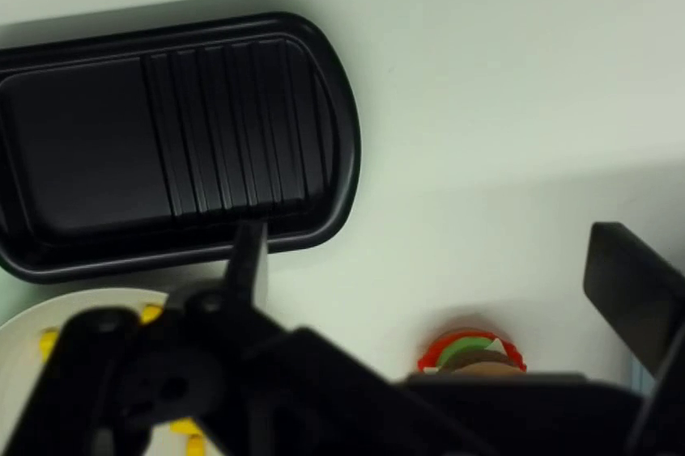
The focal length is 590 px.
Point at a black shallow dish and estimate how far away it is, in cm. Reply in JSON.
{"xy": [134, 139], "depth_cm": 39.8}
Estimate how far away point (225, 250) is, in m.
0.39
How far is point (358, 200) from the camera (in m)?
0.41
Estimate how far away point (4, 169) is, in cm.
39.3
